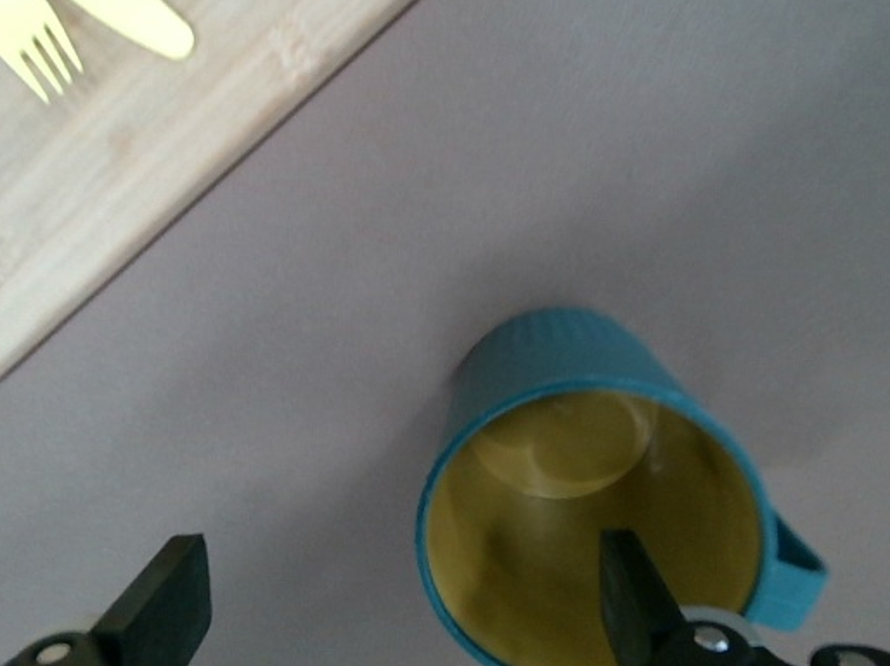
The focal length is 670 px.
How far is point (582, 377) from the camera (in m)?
0.15
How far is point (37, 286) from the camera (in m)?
0.24
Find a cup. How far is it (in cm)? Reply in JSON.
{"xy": [573, 436], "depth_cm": 24.5}
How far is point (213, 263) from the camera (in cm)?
25.1
